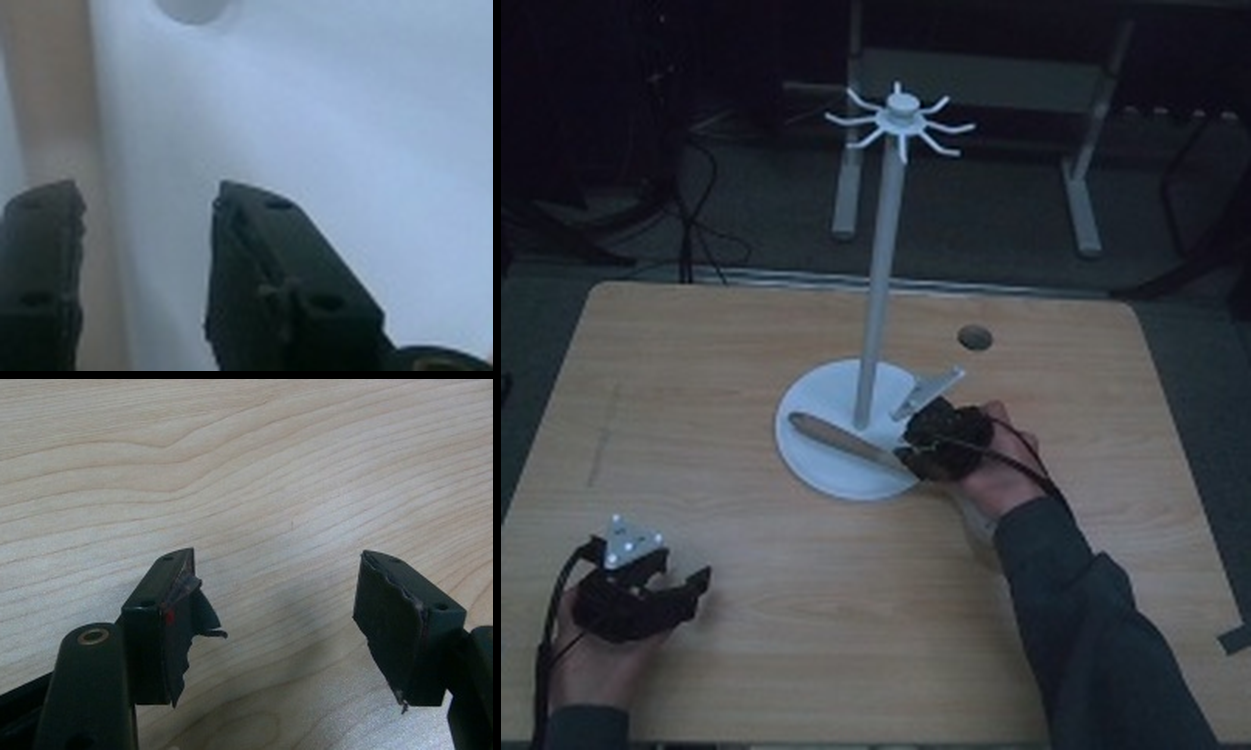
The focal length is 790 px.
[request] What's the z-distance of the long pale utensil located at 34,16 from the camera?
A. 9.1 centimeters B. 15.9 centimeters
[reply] B
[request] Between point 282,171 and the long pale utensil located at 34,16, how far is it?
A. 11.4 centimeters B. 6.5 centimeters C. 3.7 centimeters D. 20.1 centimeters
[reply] B
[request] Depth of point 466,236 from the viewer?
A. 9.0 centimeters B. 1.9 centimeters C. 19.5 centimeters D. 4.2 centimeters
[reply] C
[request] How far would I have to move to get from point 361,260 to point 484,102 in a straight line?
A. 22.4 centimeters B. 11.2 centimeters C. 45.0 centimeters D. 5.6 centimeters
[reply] D
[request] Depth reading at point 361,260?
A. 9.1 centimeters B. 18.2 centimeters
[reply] B
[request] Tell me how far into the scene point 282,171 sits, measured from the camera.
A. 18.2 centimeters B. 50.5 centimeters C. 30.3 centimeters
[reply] A
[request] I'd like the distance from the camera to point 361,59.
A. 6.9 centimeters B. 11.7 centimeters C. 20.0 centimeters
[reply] C
